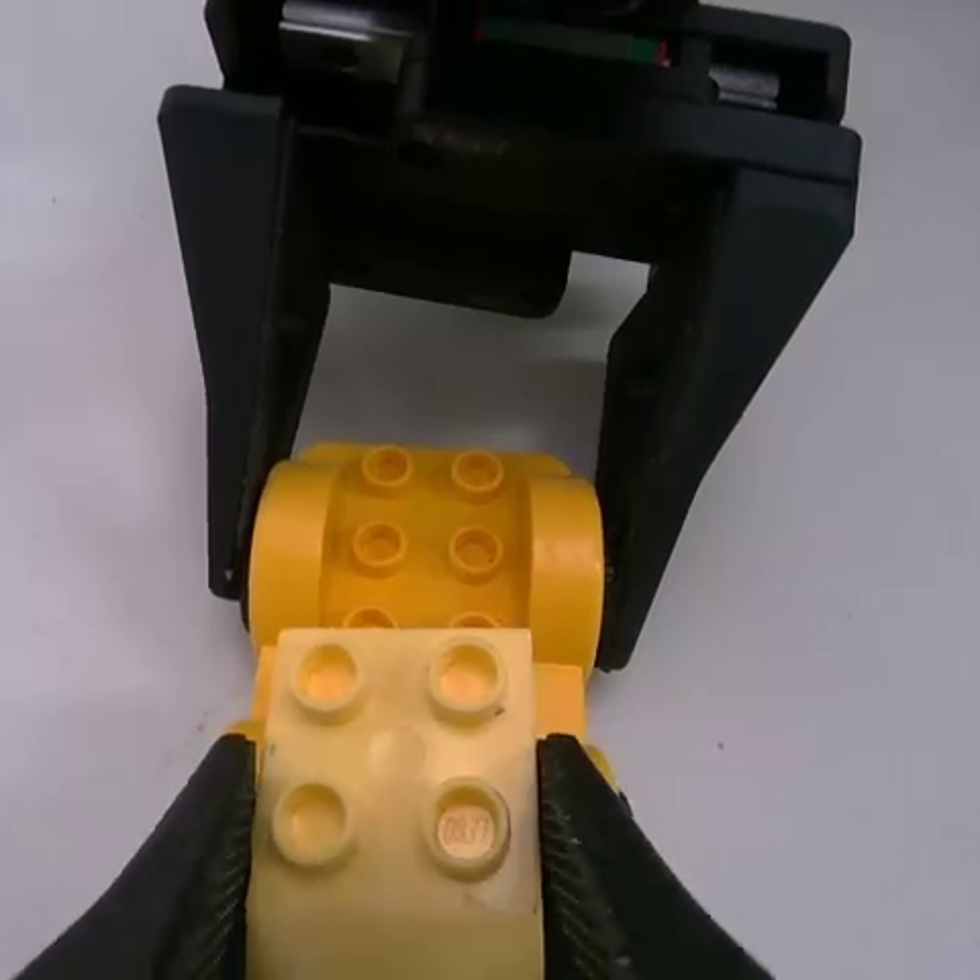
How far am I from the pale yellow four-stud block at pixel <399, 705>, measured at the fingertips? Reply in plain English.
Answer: The gap from the gripper tips to the pale yellow four-stud block at pixel <399, 705> is around 1.0 cm.
